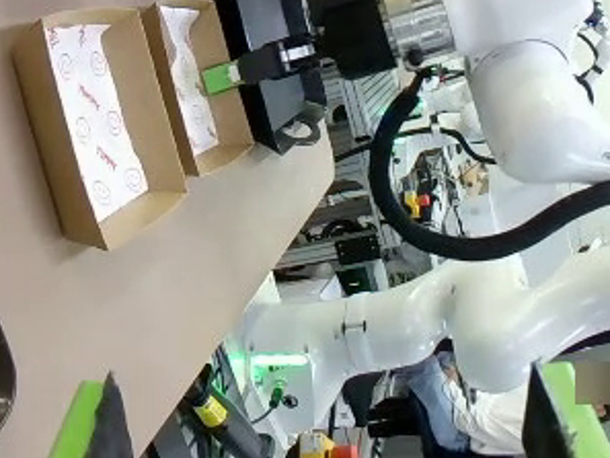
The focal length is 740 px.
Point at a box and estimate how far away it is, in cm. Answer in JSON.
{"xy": [126, 50], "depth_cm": 52.6}
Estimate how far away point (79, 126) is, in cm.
47.5
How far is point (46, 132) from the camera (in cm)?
42.0
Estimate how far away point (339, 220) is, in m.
2.773
